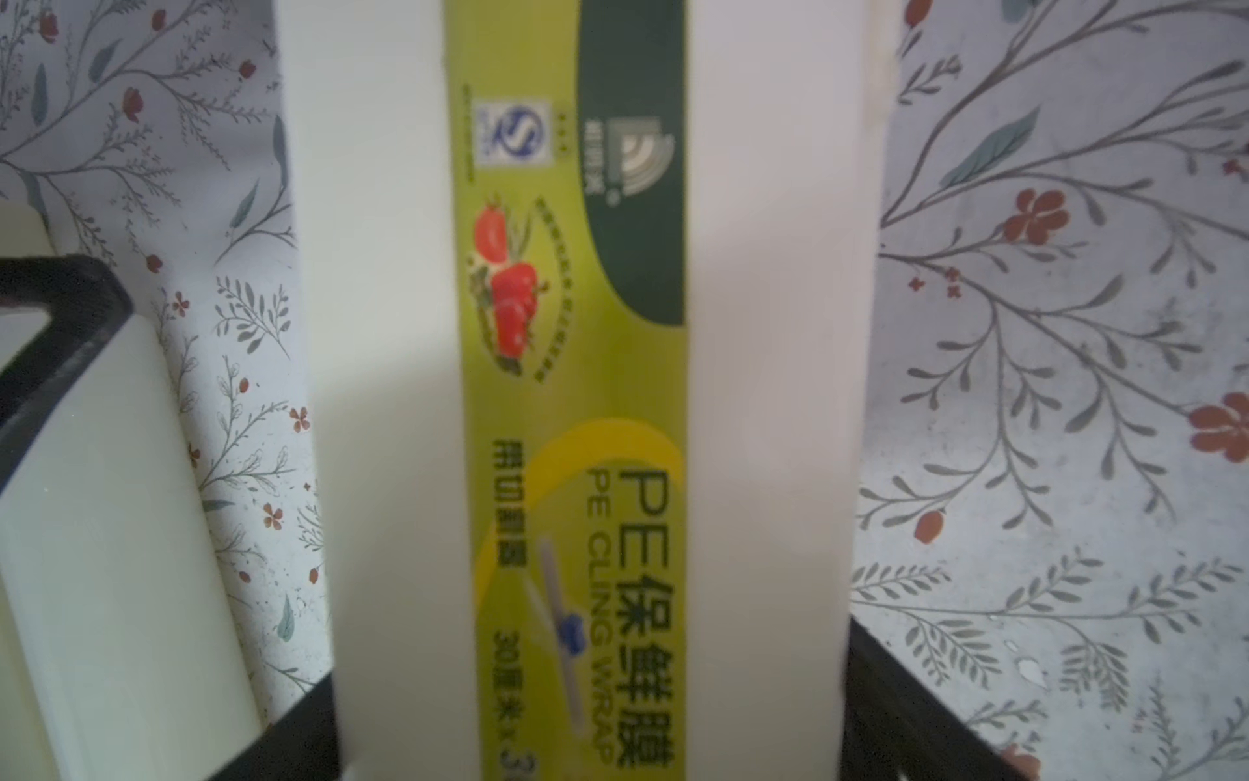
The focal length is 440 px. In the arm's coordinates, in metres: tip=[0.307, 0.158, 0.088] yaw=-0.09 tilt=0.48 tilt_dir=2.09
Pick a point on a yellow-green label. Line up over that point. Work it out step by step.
Yellow-green label: at (566, 74)
Going straight down, the gripper lands at: (621, 632)
Offset right in the image: about 0.001 m
Offset up in the image: about 0.091 m
Image right, in the arm's axes = (cos(yaw), sin(yaw)) = (cos(-0.09), sin(-0.09)) = (0.996, -0.090)
Image up, in the arm's axes = (-sin(yaw), cos(yaw)) = (0.090, 0.996)
Move = offset right * image right + offset up * image up = 0.001 * (0.996, -0.090) + 0.091 * (0.090, 0.996) = (0.009, 0.091) m
Goal = tip + move = (0.307, 0.158) + (0.009, 0.091) = (0.316, 0.249) m
Length of the move = sqrt(0.009^2 + 0.091^2) = 0.091 m
Lined up before the move (within 0.02 m)? 0.091 >= 0.02, so no
